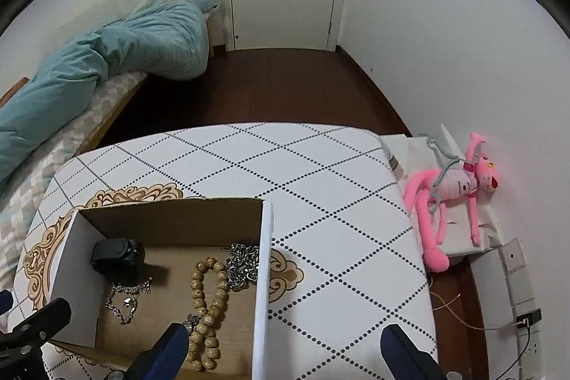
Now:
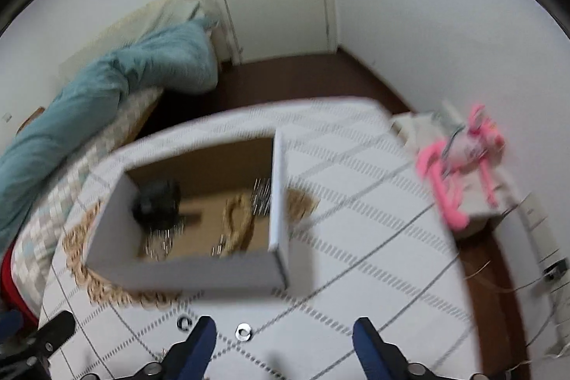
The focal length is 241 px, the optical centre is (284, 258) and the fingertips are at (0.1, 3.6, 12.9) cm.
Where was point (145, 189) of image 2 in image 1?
[104, 243]
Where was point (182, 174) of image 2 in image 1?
[149, 224]
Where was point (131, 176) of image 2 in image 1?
[88, 218]
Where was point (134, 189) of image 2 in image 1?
[93, 231]
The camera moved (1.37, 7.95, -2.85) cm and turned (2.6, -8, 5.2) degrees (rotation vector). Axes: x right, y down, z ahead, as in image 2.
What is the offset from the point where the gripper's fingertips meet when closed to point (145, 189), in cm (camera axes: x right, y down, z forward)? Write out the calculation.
Match in image 1: (104, 243)
Lens distortion: too large to triangulate
Estimated depth ≈ 21.2 cm
Right of the camera ≈ -14.4 cm
Down from the camera ≈ -7.1 cm
From the fingertips = (right, down, depth) - fingertips = (-14.4, -7.1, 21.2) - (0.1, 3.6, 12.9) = (-14.5, -10.7, 8.3) cm
Between the fingers? no
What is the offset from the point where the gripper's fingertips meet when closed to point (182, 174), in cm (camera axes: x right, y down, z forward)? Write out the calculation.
Match in image 1: (149, 224)
Lens distortion: too large to triangulate
Estimated depth ≈ 22.9 cm
Right of the camera ≈ -10.9 cm
Down from the camera ≈ -8.9 cm
From the fingertips = (right, down, depth) - fingertips = (-10.9, -8.9, 22.9) - (0.1, 3.6, 12.9) = (-11.0, -12.5, 10.0) cm
Between the fingers? no
